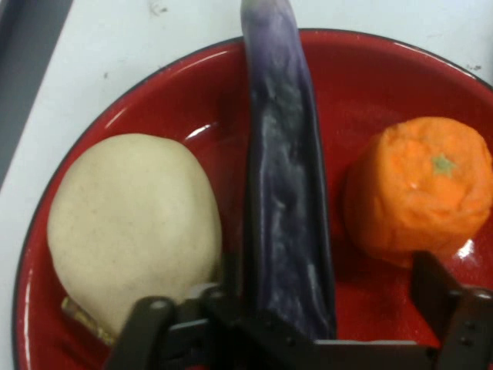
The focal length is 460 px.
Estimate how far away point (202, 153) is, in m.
0.252
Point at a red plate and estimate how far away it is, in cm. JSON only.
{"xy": [375, 82], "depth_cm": 23.5}
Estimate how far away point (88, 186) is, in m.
0.180
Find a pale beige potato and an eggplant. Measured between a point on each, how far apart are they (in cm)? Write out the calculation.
Pale beige potato: pixel (134, 225), depth ≈ 17.5 cm
Eggplant: pixel (288, 271), depth ≈ 18.5 cm
Gap across the image ≈ 6.2 cm
Depth gap = 18.5 − 17.5 = 1.0 cm
Total distance = √(gap across the image² + depth gap²) = √(6.2² + 1.0²) = 6.3 cm
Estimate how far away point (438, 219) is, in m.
0.180
